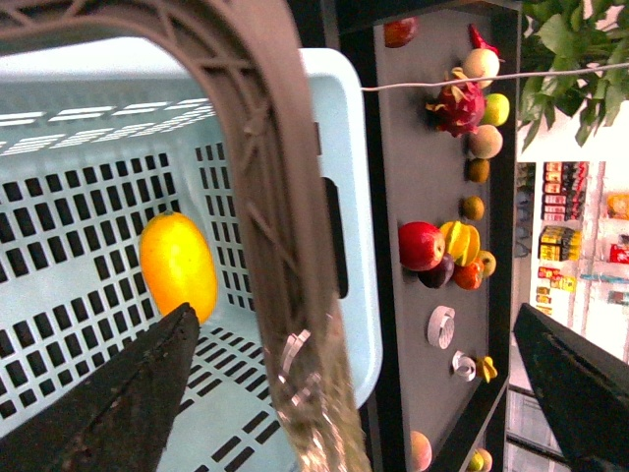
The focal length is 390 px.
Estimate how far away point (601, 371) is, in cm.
7.5
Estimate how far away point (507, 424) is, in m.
0.09
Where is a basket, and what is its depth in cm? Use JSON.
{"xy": [89, 147], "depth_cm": 32.0}
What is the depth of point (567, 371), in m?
0.08
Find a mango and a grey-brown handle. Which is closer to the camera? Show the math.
Mango: at (178, 266), depth ≈ 32.8 cm
Grey-brown handle: at (266, 197), depth ≈ 7.1 cm
Depths: 7.1 < 32.8
Closer: grey-brown handle
